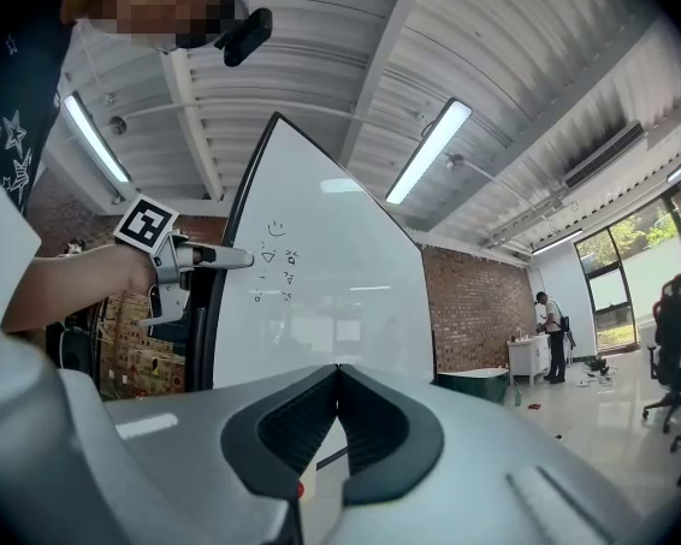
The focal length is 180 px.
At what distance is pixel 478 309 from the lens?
2.083m

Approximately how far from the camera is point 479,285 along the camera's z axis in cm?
222.4

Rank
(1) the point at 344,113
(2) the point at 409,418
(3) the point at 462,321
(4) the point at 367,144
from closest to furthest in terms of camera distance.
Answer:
1. (2) the point at 409,418
2. (1) the point at 344,113
3. (4) the point at 367,144
4. (3) the point at 462,321

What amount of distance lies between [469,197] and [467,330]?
1597 millimetres

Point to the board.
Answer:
(332, 289)

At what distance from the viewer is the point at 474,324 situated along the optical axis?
199.8cm

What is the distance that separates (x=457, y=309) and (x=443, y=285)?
0.365 meters

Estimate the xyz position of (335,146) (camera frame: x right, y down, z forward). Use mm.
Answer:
(-53, -1137, 1455)

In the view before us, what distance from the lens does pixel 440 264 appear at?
2212 millimetres

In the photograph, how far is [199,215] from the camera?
173.3cm

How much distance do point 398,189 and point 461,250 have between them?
1.634 m

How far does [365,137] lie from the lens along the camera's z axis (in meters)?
1.362

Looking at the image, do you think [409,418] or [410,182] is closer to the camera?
[409,418]

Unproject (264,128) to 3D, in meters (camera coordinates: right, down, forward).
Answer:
(-0.642, -1.213, 1.239)

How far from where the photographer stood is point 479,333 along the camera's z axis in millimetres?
1962

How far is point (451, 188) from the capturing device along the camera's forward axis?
70.78 inches

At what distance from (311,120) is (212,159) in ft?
3.471

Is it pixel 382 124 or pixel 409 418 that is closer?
pixel 409 418
